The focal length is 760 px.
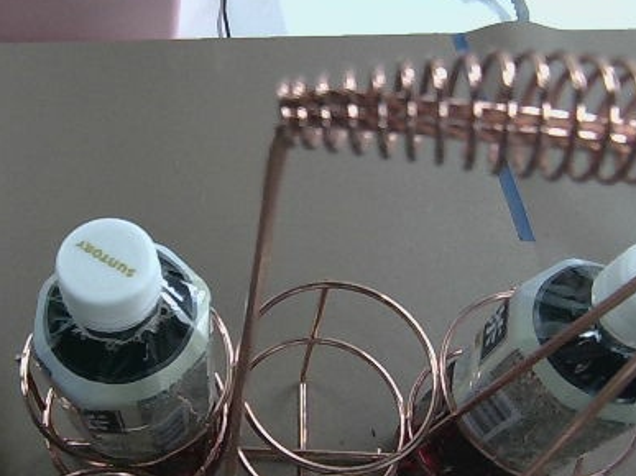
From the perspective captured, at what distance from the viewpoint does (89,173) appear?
1.632 ft

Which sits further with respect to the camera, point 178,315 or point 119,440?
point 119,440

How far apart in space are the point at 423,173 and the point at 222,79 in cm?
16.0

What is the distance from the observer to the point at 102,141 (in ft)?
1.69

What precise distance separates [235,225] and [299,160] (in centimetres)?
7.2

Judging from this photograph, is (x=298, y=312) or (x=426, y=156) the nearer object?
(x=298, y=312)

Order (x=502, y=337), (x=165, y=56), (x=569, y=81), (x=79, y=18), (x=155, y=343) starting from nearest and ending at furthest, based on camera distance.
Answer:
1. (x=569, y=81)
2. (x=155, y=343)
3. (x=502, y=337)
4. (x=165, y=56)
5. (x=79, y=18)

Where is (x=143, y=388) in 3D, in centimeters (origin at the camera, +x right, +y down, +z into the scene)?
(-5.6, 4.8, 24.0)

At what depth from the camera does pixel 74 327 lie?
0.775ft

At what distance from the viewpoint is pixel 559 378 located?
0.26m

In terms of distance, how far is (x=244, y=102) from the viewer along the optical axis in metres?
0.55

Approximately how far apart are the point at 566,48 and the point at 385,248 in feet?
0.83

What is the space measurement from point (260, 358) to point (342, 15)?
458 millimetres

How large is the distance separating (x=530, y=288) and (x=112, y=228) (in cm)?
15.0

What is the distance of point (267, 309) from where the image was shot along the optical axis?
1.440ft

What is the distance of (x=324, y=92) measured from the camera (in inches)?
4.91

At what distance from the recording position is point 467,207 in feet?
1.72

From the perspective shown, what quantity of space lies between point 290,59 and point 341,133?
1.542 ft

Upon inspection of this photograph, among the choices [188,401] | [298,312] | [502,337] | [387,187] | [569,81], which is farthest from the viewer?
[387,187]

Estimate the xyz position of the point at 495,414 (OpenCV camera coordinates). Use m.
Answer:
(0.068, 0.068, 0.299)

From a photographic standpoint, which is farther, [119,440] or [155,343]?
[119,440]

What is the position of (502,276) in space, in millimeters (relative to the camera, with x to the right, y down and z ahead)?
(116, 25, 496)

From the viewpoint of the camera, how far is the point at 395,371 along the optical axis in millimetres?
450
